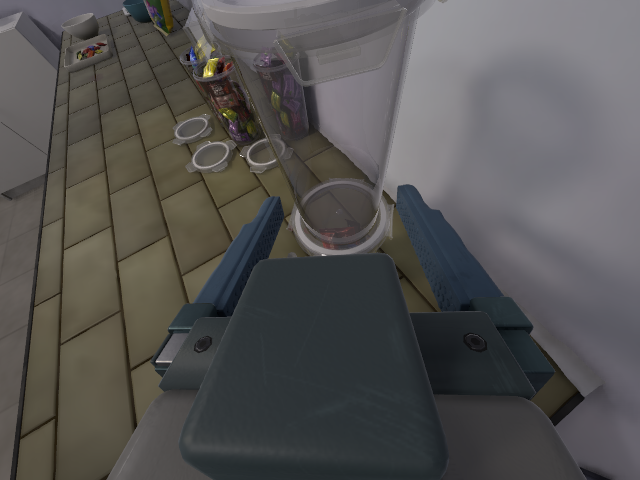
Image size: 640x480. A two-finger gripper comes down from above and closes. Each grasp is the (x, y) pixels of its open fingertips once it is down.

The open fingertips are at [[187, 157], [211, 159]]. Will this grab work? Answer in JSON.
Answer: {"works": true}

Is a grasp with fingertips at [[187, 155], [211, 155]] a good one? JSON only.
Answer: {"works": true}

